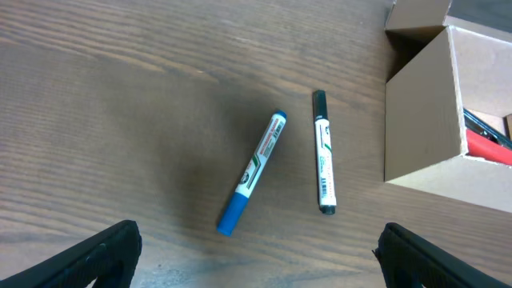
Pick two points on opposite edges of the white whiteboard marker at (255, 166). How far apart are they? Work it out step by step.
True size ≈ 13.7 cm
Endpoints: (223, 233), (282, 111)
Apparent size = √((282 − 223)² + (233 − 111)²) = 136 px
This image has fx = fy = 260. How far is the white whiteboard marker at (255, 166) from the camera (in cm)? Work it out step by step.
Distance from the camera = focal length × true size / apparent size = 260 × 13.7 / 136 = 26.2 cm
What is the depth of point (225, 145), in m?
0.275
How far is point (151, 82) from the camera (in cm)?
28.8
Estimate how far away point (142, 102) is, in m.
0.279
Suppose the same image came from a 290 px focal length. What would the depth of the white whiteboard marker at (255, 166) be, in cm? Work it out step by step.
Distance from the camera = focal length × true size / apparent size = 290 × 13.7 / 136 = 29.2 cm
